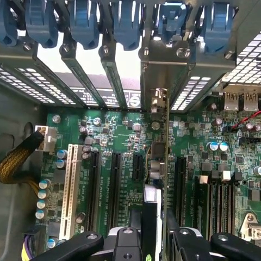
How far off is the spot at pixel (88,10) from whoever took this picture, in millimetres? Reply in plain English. Seen from the camera, the spot at pixel (88,10) lies at a depth of 93 mm.
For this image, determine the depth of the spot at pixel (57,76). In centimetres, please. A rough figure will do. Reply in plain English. The camera is separated from the spot at pixel (57,76) by 14 cm.
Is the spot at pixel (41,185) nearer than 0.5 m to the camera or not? yes
